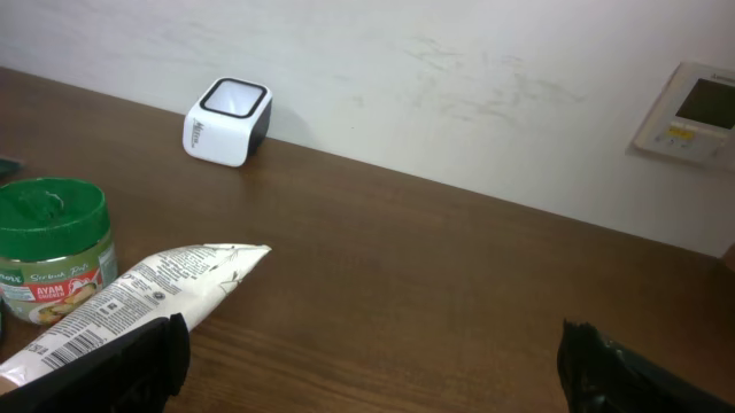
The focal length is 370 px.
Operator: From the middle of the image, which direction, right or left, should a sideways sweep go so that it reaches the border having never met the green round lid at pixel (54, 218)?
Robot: right
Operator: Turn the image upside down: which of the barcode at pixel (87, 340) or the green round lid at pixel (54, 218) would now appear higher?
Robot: the barcode
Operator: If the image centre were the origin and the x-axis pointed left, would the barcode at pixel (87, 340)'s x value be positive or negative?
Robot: positive
